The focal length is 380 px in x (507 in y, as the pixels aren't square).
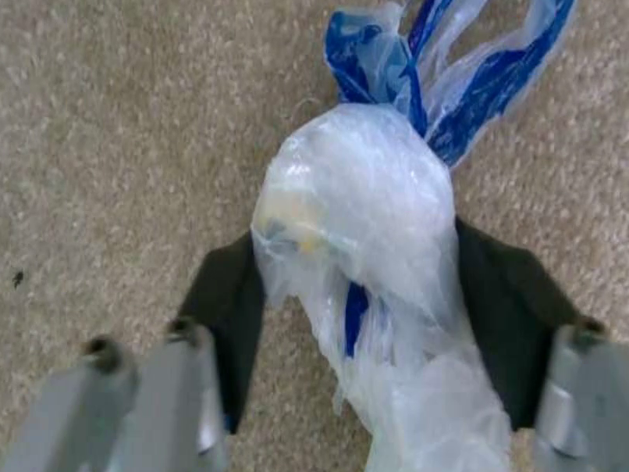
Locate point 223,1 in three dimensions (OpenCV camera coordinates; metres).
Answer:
(-0.034, -0.066, 0.145)

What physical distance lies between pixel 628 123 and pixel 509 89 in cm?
4.9

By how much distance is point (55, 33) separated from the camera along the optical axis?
0.15 metres

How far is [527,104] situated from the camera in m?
0.14

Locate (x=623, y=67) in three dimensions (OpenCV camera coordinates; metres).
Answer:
(0.114, -0.047, 0.134)

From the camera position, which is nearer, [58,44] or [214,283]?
[214,283]

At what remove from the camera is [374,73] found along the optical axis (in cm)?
11.7

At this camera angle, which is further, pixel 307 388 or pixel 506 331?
pixel 307 388

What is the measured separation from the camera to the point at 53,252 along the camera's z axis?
14.8cm

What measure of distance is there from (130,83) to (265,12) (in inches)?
2.18

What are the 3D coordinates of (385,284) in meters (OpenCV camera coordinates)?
(0.021, 0.011, 0.108)

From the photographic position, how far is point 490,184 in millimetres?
136

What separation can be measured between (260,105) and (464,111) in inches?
2.91

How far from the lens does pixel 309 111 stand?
0.14m

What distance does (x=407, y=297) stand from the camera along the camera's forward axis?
10.8 cm

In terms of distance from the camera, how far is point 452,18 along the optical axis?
131mm

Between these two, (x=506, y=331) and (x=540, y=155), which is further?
(x=540, y=155)

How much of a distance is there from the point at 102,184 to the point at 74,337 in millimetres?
45

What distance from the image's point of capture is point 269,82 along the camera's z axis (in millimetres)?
143

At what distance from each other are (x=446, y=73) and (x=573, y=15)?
5.2 centimetres

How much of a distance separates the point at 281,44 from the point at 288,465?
0.12m
